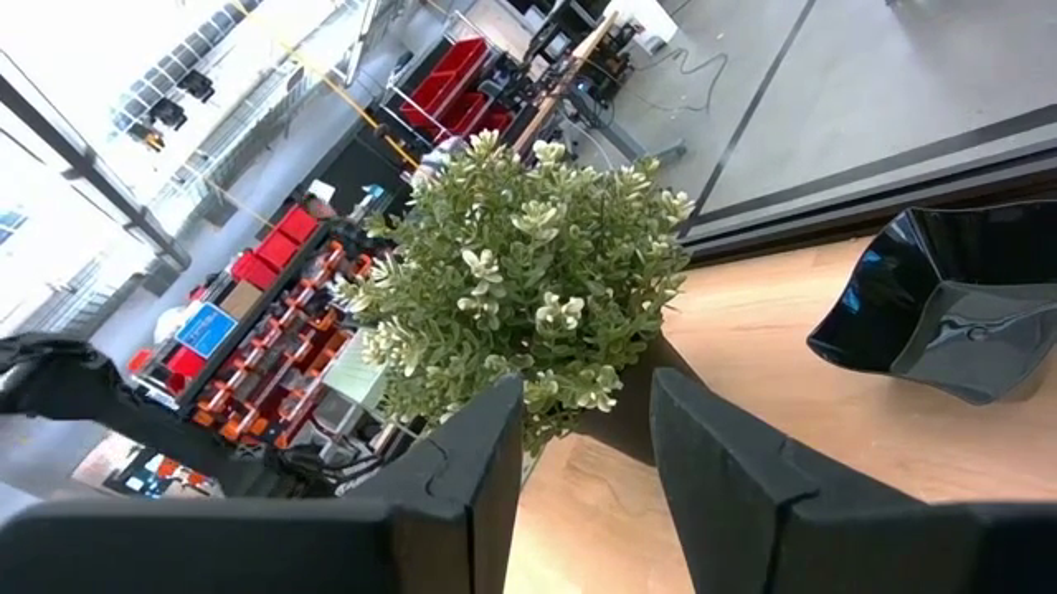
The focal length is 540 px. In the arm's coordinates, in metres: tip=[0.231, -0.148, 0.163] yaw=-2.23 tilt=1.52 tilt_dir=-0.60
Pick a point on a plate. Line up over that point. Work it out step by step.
Plate: at (957, 314)
Spot straight below the gripper: below the image
Offset right in the image ≈ 0.086 m
Offset up in the image ≈ 0.130 m
Image right, in the arm's axes = (cos(yaw), sin(yaw)) = (cos(-2.23), sin(-2.23)) = (-0.612, -0.790)
Image up, in the arm's axes = (-sin(yaw), cos(yaw)) = (0.790, -0.612)
Move = offset right × image right + offset up × image up = 0.086 × (-0.612, -0.790) + 0.130 × (0.790, -0.612) = (0.050, -0.148) m
New position = tip + move = (0.231, -0.148) + (0.050, -0.148) = (0.281, -0.296) m
Distance to move = √(0.050² + (-0.148)²) = 0.156 m
Lined up before moving (within 0.02 m)? 0.156 ≥ 0.02, so no
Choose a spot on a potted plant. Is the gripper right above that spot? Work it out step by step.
Potted plant: at (530, 282)
Spot straight below the gripper: below the image
Offset right in the image ≈ -0.033 m
Offset up in the image ≈ 0.135 m
Image right, in the arm's axes = (cos(yaw), sin(yaw)) = (cos(-2.23), sin(-2.23)) = (-0.612, -0.790)
Image up, in the arm's axes = (-sin(yaw), cos(yaw)) = (0.790, -0.612)
Move = offset right × image right + offset up × image up = -0.033 × (-0.612, -0.790) + 0.135 × (0.790, -0.612) = (0.127, -0.057) m
New position = tip + move = (0.231, -0.148) + (0.127, -0.057) = (0.358, -0.205) m
Distance to move = √(0.127² + (-0.057)²) = 0.139 m
Lined up (within 0.02 m)? 0.139 ≥ 0.02, so no
